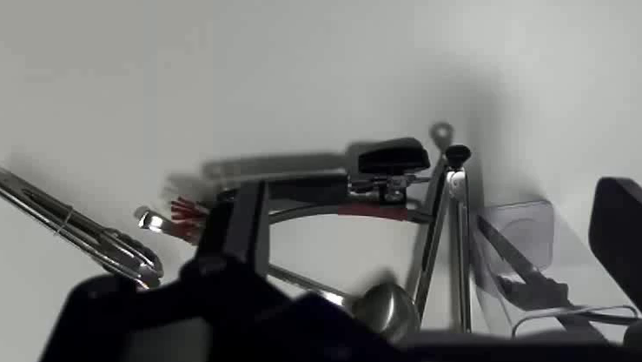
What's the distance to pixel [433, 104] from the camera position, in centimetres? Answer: Approximately 57.8 cm
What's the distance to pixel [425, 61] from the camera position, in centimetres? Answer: Approximately 55.4 cm
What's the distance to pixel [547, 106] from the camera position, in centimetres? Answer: Approximately 58.8 cm
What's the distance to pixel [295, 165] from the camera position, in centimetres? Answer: Approximately 60.5 cm
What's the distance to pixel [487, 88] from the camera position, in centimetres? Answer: Approximately 57.2 cm
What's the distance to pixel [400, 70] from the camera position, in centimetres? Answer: Approximately 55.7 cm
